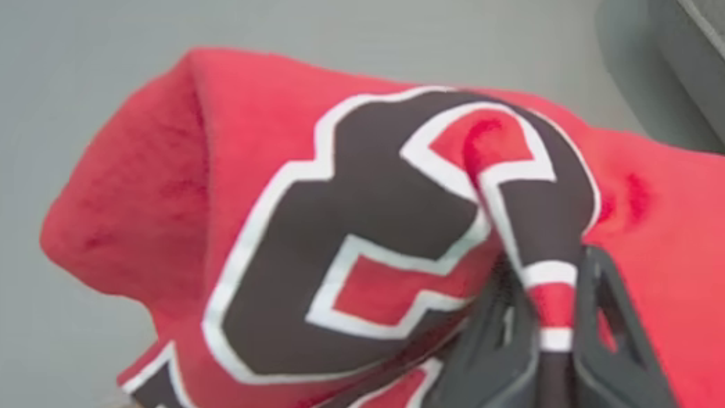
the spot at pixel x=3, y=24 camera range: 19.2 in.
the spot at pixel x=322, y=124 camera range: 3.8 in.
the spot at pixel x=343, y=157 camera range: 3.7 in.
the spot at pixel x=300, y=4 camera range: 20.8 in.
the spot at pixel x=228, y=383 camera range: 4.3 in.
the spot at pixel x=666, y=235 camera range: 4.0 in.
